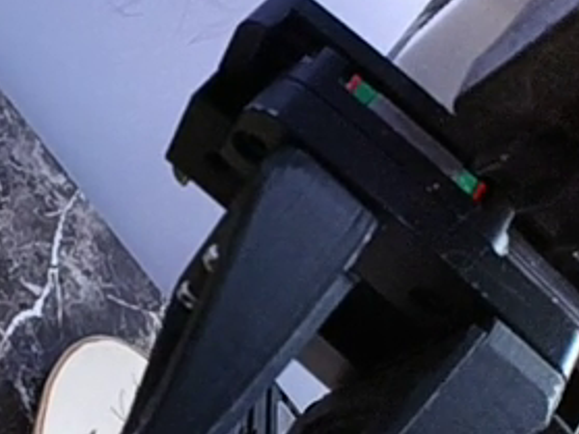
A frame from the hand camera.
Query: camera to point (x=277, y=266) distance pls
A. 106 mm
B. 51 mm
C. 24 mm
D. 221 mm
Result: A
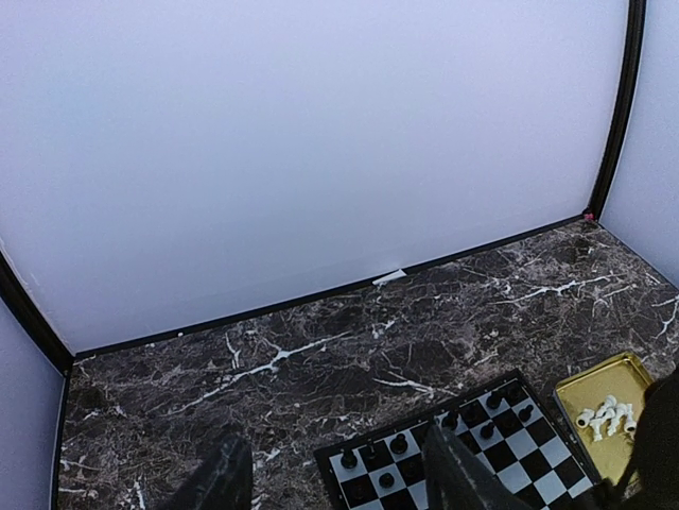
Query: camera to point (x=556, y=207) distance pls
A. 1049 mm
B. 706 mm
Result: B
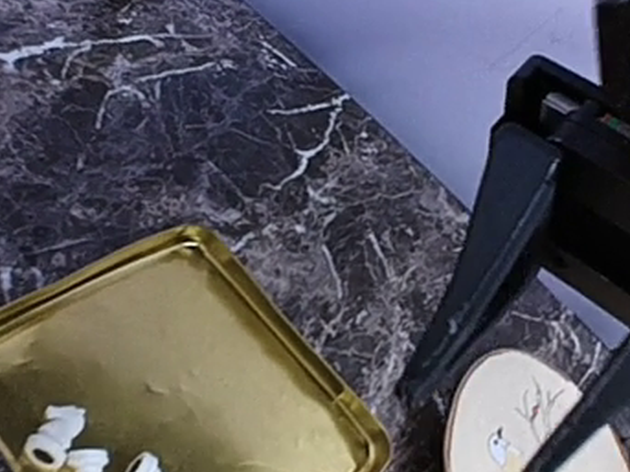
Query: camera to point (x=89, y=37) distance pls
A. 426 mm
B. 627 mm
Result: A
